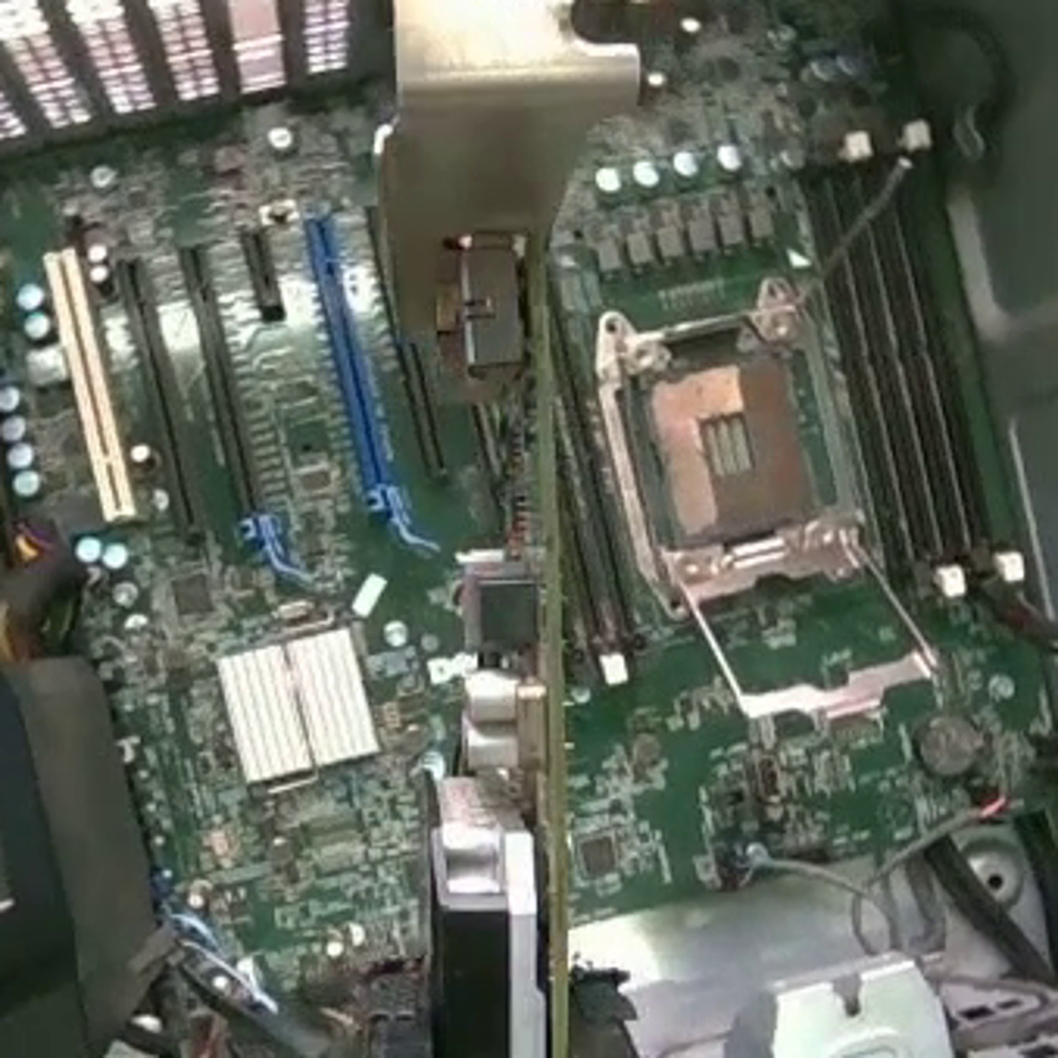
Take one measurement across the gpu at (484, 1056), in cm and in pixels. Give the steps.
Real size ≈ 1.2 cm
Edge pixels: (432, 1056), (544, 1056)
Size in the image = 544 − 432 = 112 px
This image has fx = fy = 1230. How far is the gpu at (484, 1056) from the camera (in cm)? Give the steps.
Distance = focal length × real size / size in the image = 1230 × 1.2 / 112 = 13.2 cm
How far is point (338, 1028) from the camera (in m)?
0.401
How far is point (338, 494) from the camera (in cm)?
40.1
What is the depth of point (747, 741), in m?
0.411
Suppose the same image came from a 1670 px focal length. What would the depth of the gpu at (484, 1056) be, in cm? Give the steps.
Distance = focal length × real size / size in the image = 1670 × 1.2 / 112 = 17.9 cm
